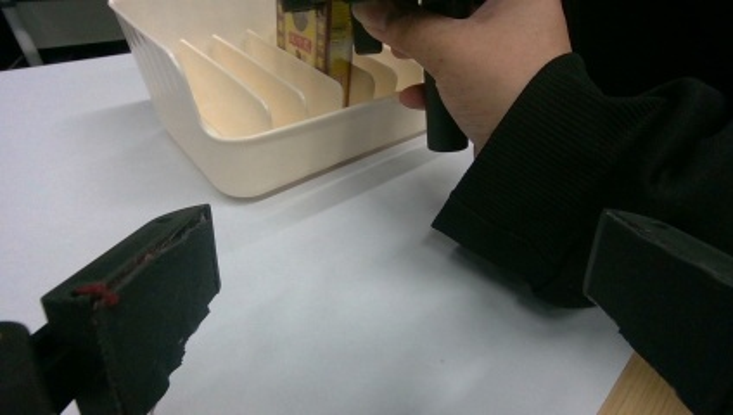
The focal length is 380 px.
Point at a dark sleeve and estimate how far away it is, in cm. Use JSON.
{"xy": [588, 151], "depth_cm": 15.1}
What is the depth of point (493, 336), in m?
0.184
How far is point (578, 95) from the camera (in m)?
0.150
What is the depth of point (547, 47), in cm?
16.1
